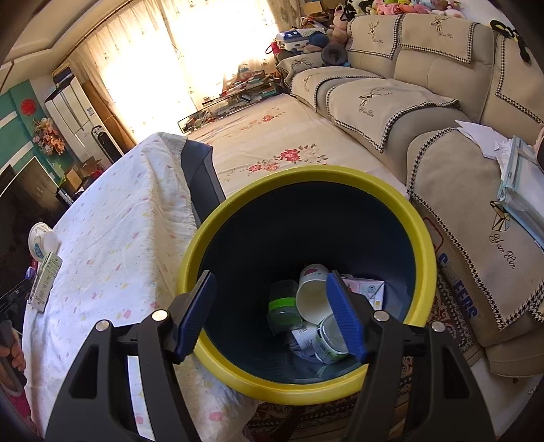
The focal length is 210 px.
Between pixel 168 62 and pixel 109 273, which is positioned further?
pixel 168 62

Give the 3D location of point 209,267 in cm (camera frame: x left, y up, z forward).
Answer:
(6.7, -4.9, 22.1)

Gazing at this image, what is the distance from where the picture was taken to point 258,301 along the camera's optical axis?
289 mm

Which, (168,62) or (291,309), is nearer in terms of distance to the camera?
(291,309)

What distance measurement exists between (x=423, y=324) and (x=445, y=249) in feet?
2.34

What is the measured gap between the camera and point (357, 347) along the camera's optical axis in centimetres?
6.5

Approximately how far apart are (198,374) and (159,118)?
2.94 metres

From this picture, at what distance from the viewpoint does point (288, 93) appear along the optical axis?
2.01m

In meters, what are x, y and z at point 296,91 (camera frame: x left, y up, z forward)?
(-0.230, 1.120, 1.536)

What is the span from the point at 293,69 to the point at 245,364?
6.670ft

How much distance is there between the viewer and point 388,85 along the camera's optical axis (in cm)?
76.8

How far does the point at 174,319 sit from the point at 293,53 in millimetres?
2290

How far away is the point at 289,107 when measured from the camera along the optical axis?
1.66 meters

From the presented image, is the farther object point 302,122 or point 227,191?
point 302,122

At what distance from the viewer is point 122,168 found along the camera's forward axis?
332mm

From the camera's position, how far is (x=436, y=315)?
550mm

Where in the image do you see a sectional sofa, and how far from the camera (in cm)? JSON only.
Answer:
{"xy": [401, 102], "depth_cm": 64.2}

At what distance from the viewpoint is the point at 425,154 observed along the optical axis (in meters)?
0.51
